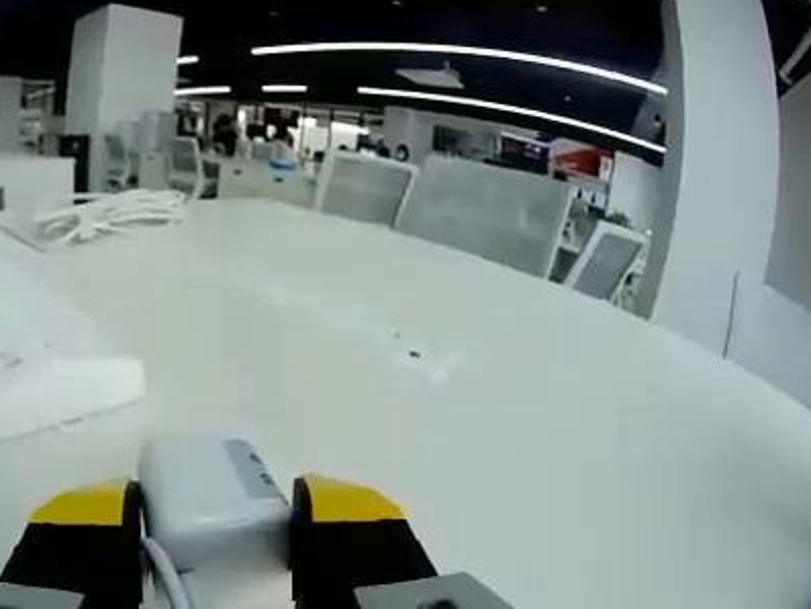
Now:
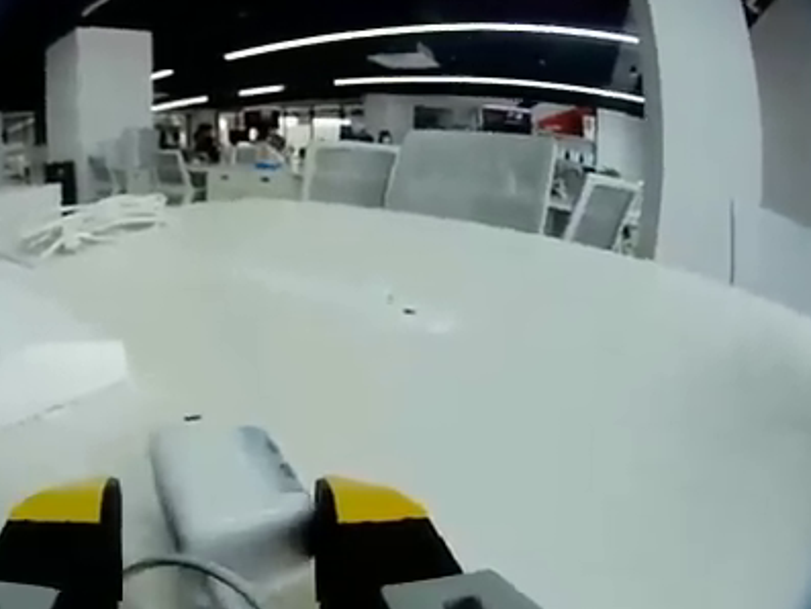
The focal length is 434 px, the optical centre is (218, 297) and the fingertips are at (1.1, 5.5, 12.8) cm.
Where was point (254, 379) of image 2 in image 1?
[260, 405]
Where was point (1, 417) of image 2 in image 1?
[18, 424]
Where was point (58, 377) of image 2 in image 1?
[78, 391]
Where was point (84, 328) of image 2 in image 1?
[102, 337]
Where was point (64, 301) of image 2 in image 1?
[77, 297]
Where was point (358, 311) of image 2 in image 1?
[363, 340]
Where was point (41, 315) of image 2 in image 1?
[59, 317]
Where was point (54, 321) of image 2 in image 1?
[71, 326]
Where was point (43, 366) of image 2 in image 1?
[65, 381]
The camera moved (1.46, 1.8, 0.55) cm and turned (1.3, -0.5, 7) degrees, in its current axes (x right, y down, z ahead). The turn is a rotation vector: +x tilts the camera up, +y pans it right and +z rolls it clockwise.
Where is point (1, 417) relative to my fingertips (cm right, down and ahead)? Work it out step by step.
Match in image 1: (18, 424)
Lens distortion: large, but it mostly cancels out here
With the camera's turn undone = (18, 424) rotated by (-1.3, 0.5, -7) degrees = (39, 458)
Shift in y = 458 - 417 = 41 px
Pixels from centre = 458 - 297 = 161 px
Depth = (focal length · move down - pixels from centre · move ahead) / shift = (434 · 1.8 - 161 · 0.55) / 41 = (781.2 - 88.55) / 41 = 692.65 / 41 = 16.9 cm
Right of the camera ≈ -9.6 cm
Down from the camera ≈ 5.3 cm
From the fingertips = (right, down, depth) - fingertips = (-9.6, 5.3, 16.9) - (1.1, 5.5, 12.8) = (-10.7, -0.2, 4.1) cm
Would closing now pinch that exact spot? no
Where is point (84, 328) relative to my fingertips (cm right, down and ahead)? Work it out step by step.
Match in image 1: (102, 337)
Lens distortion: small
With the camera's turn undone = (102, 337) rotated by (-1.3, 0.5, -7) degrees = (112, 360)
Shift in y = 360 - 328 = 32 px
Pixels from centre = 360 - 297 = 63 px
Depth = (focal length · move down - pixels from centre · move ahead) / shift = (434 · 1.8 - 63 · 0.55) / 32 = (781.2 - 34.65) / 32 = 746.55 / 32 = 23.3 cm
Right of the camera ≈ -7.4 cm
Down from the camera ≈ 1.7 cm
From the fingertips = (right, down, depth) - fingertips = (-7.4, 1.7, 23.3) - (1.1, 5.5, 12.8) = (-8.5, -3.8, 10.5) cm
Would closing now pinch that exact spot? no
